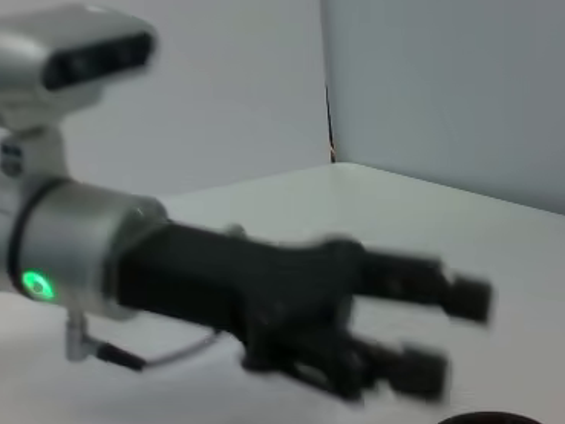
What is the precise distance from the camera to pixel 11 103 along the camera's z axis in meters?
0.39

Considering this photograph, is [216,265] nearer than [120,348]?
Yes

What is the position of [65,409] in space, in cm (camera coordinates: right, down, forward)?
(-11.3, 10.2, 49.0)

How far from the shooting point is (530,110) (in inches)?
30.00

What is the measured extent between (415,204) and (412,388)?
0.47 metres

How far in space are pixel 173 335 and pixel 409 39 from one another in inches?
16.65

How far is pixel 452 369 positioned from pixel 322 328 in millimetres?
154

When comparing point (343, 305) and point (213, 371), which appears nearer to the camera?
point (343, 305)

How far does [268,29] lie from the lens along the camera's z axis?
94.6cm

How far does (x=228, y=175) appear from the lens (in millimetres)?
956

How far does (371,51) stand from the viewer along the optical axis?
3.033ft

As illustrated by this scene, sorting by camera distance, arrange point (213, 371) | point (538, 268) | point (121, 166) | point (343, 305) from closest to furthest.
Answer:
point (343, 305) → point (213, 371) → point (538, 268) → point (121, 166)

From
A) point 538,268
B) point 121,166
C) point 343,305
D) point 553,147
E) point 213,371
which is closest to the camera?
point 343,305

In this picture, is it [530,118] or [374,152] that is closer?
[530,118]

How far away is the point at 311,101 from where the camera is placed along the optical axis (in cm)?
98.7

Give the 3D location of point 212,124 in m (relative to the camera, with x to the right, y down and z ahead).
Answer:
(-0.071, -0.089, 0.936)

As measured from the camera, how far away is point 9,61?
379 mm

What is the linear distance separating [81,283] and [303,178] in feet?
1.88

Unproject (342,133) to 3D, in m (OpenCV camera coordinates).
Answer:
(0.065, -0.085, 1.002)

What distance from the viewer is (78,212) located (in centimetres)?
40.8

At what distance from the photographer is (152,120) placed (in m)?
0.90

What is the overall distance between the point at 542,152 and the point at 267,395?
0.38 m

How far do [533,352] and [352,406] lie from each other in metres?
0.11
